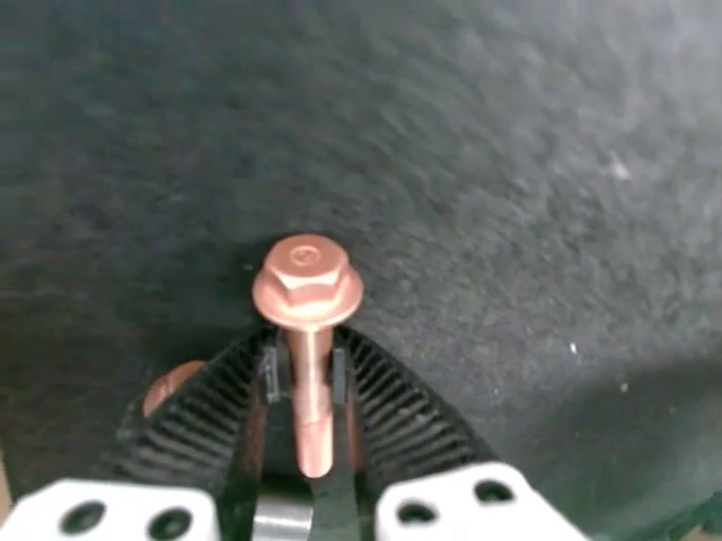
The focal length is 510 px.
Of the copper bolt located at (307, 287) and the spot at pixel (556, 329), the one nearer the lens is the copper bolt located at (307, 287).
Of the spot at pixel (253, 435) and the spot at pixel (103, 486), the one nearer the lens is the spot at pixel (103, 486).
Taking depth into account, the copper bolt located at (307, 287) and the spot at pixel (500, 82) are 5.8 cm apart.
In camera coordinates, the spot at pixel (269, 124) has a depth of 10.3 cm.
